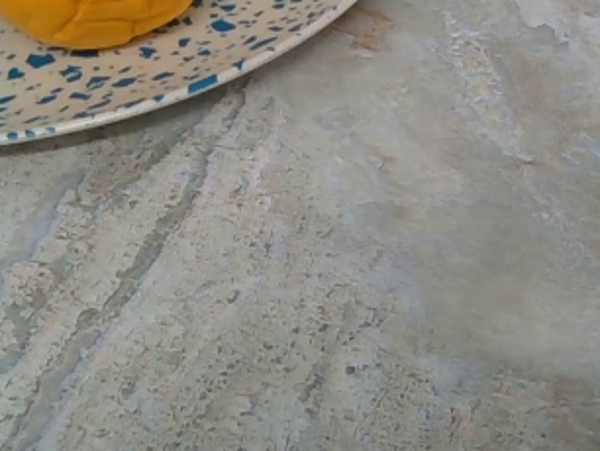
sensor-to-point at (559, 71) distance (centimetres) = 20.4
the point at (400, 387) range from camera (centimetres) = 14.8
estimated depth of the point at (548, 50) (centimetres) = 21.0
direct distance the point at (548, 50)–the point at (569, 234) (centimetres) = 6.7
